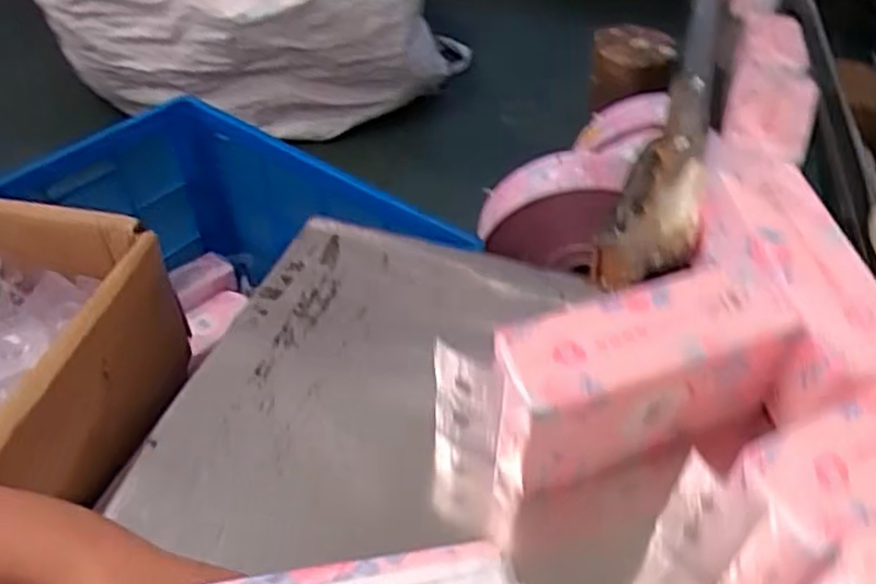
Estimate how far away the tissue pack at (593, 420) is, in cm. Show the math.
Edge pixels: (435, 435), (802, 331)
Real size ≈ 33.4 cm
Size in the image = sqrt((802 - 435)^2 + (435 - 331)^2) = 381 px
Focal length ≈ 760 px
Depth = focal length * real size / size in the image = 760 * 33.4 / 381 = 66.6 cm
